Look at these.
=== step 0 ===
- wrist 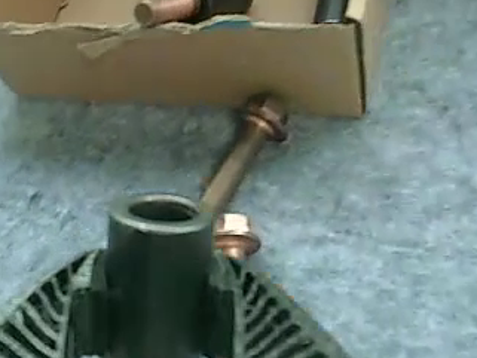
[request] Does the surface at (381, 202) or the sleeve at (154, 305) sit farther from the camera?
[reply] The surface at (381, 202)
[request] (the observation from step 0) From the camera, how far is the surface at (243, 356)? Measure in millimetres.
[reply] 98 millimetres
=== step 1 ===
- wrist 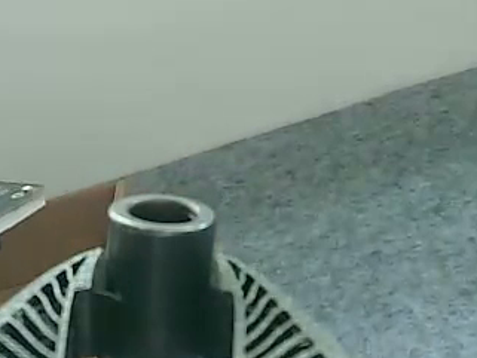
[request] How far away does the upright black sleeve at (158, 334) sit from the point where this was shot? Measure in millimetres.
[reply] 113 millimetres
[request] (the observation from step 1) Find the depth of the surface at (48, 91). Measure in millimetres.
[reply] 449 millimetres
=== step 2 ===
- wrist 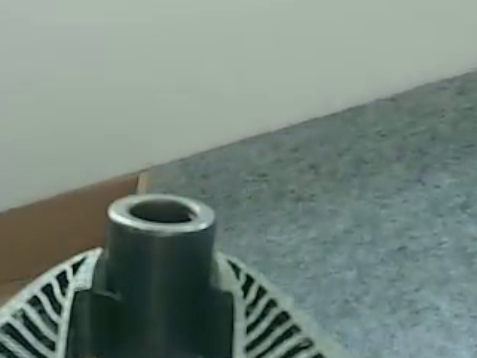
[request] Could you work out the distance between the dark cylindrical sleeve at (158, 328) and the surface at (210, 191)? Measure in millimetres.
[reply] 322 millimetres
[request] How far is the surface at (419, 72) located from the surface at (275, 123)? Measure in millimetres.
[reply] 103 millimetres
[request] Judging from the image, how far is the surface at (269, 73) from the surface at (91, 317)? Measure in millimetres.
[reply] 358 millimetres
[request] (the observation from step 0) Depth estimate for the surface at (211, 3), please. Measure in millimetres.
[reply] 238 millimetres
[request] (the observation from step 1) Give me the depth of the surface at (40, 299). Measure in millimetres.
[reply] 106 millimetres
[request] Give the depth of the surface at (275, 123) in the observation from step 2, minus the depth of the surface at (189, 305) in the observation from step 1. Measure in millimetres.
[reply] 362 millimetres
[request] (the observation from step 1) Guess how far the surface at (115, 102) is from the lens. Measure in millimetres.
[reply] 457 millimetres
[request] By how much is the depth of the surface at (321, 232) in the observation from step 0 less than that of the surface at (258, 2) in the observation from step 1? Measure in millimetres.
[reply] 209 millimetres
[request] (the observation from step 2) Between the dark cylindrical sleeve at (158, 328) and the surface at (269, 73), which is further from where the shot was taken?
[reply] The surface at (269, 73)
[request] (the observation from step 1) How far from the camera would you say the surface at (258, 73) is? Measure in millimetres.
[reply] 456 millimetres
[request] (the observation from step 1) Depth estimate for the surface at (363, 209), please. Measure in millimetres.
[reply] 369 millimetres
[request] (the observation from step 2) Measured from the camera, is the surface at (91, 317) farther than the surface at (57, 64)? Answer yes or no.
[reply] No
